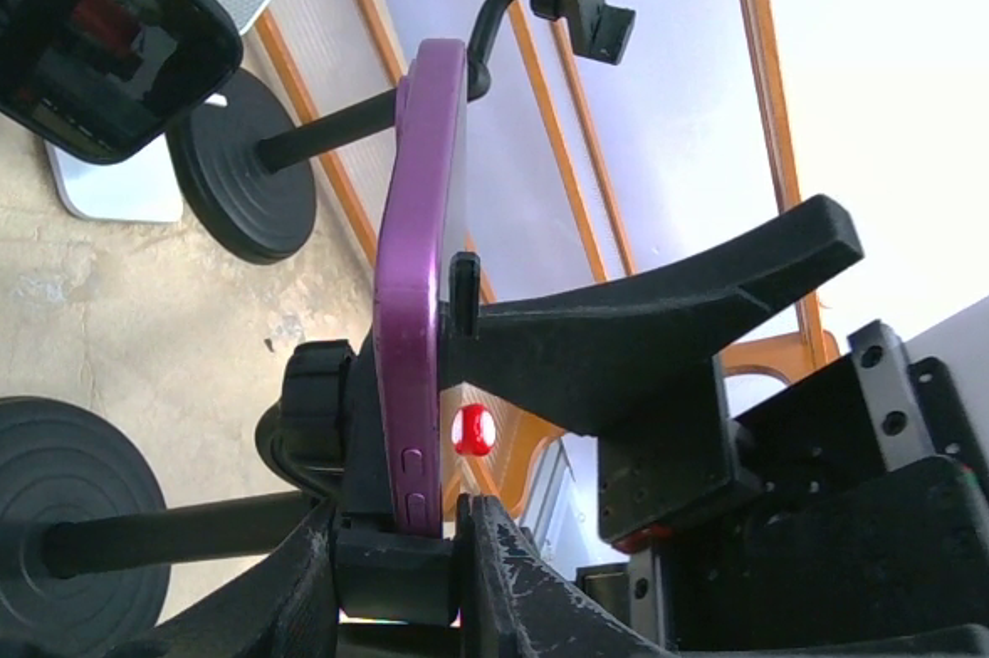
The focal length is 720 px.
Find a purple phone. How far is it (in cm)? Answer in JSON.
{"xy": [420, 230], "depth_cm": 9.7}
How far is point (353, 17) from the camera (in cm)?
56.5
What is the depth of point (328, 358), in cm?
15.4
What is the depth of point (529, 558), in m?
0.109
